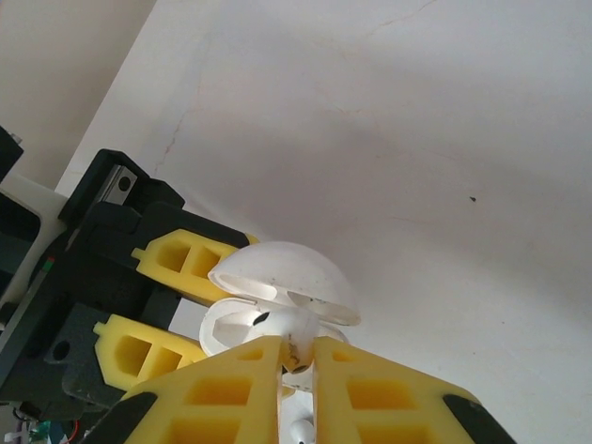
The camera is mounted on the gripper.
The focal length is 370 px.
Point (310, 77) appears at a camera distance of 12 in.
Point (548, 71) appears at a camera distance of 8 in.
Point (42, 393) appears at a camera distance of 5 in.
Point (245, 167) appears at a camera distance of 13 in.
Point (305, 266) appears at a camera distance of 4 in.
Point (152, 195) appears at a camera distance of 6 in.
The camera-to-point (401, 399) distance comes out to 3 in.
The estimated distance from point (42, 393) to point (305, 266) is 4 in.
